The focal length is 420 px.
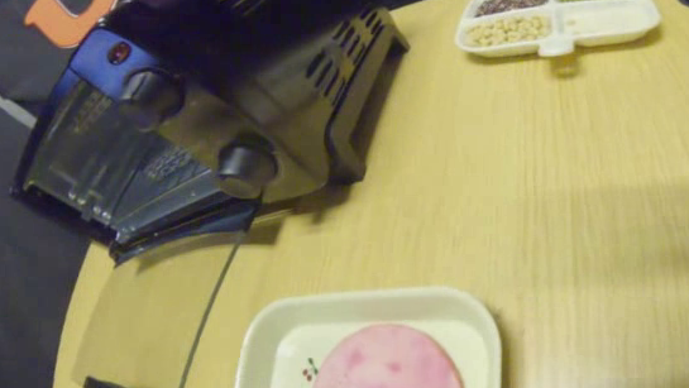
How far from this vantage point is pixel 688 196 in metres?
0.128

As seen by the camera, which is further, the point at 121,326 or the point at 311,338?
the point at 121,326

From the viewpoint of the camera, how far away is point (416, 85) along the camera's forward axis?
0.311 meters

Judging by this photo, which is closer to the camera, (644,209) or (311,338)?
(644,209)

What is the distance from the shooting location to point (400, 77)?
336 millimetres

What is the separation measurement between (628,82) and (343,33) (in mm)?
199

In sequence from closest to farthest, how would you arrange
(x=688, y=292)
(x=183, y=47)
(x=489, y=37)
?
(x=688, y=292) < (x=183, y=47) < (x=489, y=37)

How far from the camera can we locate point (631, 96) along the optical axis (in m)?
0.183

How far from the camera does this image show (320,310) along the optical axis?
201 mm

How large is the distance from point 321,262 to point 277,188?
0.193ft

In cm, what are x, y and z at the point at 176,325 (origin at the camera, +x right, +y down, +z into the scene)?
(-14.6, 10.8, 29.7)

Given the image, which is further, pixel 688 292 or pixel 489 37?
pixel 489 37

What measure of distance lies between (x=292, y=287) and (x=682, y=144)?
0.237 metres

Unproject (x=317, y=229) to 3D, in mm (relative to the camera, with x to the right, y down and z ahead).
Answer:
(-17, 25, 262)

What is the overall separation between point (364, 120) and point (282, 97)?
0.354ft

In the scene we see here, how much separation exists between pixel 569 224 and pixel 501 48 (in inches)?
6.79

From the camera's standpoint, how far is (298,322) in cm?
21.2

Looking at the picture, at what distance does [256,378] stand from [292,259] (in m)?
0.090

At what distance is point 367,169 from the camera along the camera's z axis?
10.64 inches

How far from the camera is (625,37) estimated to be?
0.208 metres

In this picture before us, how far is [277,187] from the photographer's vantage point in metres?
0.249

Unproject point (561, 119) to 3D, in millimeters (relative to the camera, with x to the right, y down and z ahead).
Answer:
(116, -54, 200)

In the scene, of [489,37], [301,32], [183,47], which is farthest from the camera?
[489,37]
